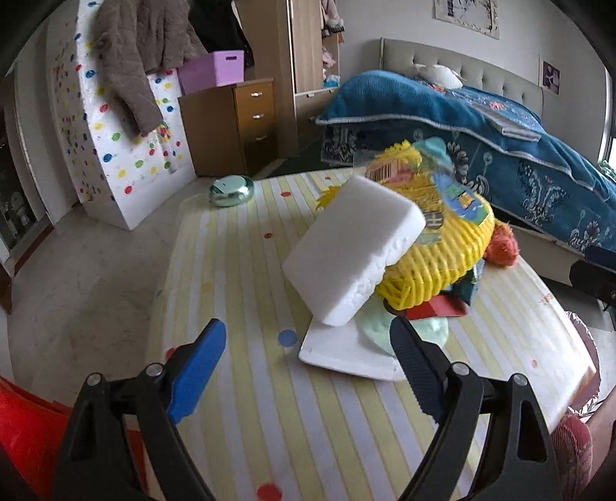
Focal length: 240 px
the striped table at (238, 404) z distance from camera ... 13.5 cm
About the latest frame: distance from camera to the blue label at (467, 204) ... 17.2 cm
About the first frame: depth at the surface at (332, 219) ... 17.7 cm
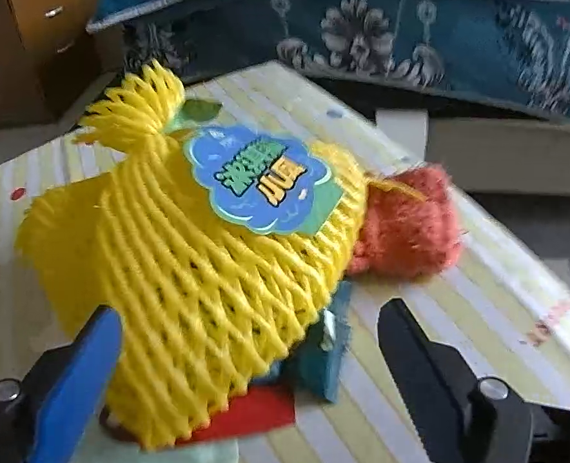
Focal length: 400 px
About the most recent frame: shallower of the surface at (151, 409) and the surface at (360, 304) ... the surface at (151, 409)
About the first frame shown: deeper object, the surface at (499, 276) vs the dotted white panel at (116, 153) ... the dotted white panel at (116, 153)
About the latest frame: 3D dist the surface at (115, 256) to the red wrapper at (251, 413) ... 8.6 cm
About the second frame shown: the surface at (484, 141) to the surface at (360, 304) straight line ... 50.5 cm
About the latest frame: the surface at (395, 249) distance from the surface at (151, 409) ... 13.6 cm
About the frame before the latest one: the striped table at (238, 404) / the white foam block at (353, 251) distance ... 13.1 cm
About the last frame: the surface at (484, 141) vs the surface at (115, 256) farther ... the surface at (484, 141)
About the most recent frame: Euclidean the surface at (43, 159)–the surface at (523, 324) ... 37.8 cm
